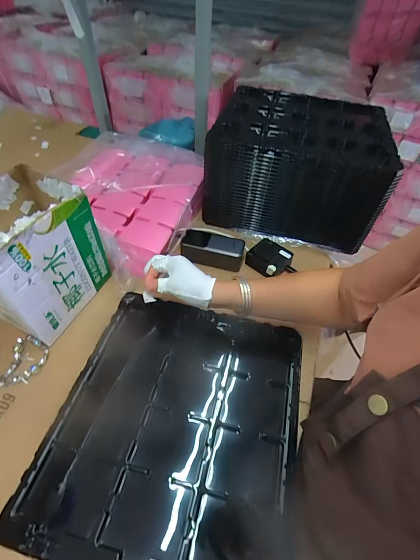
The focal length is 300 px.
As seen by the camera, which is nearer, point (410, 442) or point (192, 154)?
point (410, 442)

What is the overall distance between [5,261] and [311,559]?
18.53 inches

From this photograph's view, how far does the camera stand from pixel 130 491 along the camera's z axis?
1.247 feet

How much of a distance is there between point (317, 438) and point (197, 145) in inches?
32.91

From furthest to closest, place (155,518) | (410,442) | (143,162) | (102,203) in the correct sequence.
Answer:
(143,162) > (102,203) > (155,518) > (410,442)

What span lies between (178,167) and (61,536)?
2.399 ft

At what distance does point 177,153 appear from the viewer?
76.7 cm

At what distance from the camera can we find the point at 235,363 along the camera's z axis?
493mm

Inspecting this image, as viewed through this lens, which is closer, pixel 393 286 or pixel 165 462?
pixel 393 286

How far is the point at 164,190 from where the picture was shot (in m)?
0.690

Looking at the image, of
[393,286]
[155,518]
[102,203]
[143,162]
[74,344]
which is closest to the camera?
[393,286]

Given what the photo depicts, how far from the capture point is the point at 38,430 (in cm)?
41.2

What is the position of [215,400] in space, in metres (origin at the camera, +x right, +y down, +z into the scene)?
(0.008, 0.185, 0.458)

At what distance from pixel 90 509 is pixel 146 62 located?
6.565 feet

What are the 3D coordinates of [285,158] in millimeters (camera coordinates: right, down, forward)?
(143, -229, 560)

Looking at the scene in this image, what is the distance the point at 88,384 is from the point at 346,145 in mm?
670

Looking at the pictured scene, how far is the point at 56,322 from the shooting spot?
0.499m

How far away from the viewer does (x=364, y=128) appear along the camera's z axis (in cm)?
68.8

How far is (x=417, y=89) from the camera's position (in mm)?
1526

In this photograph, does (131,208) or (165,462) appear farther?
(131,208)

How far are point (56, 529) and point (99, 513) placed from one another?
1.89 inches

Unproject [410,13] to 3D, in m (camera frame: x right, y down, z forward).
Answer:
(1.145, -1.517, 1.688)

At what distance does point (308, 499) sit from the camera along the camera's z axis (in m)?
0.314
